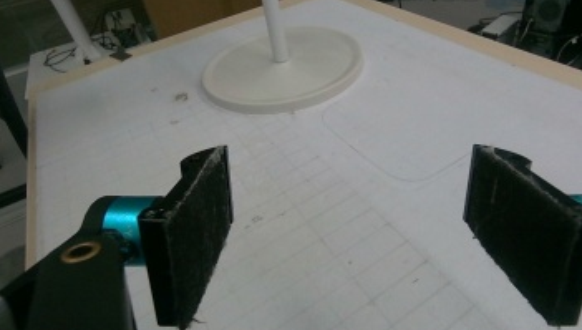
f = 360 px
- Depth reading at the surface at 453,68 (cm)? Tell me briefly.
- Depth: 41.0 centimeters.
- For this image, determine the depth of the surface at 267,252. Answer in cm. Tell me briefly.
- Looks like 26.6 centimeters.
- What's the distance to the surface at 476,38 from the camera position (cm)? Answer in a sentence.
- Its depth is about 45.9 centimeters.
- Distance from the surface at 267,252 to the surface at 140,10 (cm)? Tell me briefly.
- About 251.3 centimeters, straight-line.
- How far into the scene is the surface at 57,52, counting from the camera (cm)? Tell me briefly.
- 223.0 centimeters or so.
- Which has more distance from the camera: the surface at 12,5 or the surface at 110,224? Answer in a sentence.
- The surface at 12,5 is further away.
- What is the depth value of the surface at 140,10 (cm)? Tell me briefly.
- 233.8 centimeters or so.
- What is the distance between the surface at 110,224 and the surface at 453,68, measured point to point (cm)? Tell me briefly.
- Just about 42.4 centimeters.
